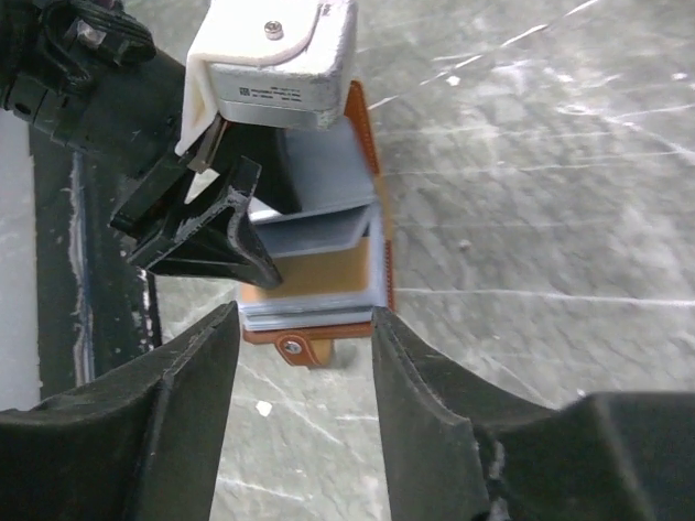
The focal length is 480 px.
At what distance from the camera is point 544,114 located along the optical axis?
287 mm

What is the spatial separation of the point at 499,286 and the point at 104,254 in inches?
12.20

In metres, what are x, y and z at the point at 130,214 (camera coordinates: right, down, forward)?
(-0.103, -0.022, 0.221)

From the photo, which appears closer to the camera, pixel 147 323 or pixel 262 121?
pixel 262 121

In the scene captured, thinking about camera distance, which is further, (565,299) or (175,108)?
(565,299)

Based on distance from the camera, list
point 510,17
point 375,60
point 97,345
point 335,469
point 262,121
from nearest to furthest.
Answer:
point 262,121 < point 335,469 < point 510,17 < point 375,60 < point 97,345

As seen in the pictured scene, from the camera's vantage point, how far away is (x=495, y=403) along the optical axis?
0.244 feet

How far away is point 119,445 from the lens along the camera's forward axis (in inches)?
2.41

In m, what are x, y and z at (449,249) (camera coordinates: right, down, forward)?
(0.060, -0.007, 0.287)

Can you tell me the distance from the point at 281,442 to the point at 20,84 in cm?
23.1

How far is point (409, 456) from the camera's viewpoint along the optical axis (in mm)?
85

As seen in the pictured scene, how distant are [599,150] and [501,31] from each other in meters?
0.103

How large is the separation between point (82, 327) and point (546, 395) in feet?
1.101

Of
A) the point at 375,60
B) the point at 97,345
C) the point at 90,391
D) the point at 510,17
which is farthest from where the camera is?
the point at 97,345

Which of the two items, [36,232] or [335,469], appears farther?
[36,232]

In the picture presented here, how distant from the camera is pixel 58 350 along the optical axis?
0.371 metres

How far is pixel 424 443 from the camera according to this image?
0.239 ft

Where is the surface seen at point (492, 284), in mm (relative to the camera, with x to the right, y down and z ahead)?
(81, 14, 273)

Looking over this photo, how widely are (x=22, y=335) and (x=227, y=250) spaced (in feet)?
0.910

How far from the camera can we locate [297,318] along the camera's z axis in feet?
0.966

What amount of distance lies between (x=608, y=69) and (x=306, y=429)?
275 millimetres

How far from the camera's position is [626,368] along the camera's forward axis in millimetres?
242

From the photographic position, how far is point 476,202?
11.36 inches
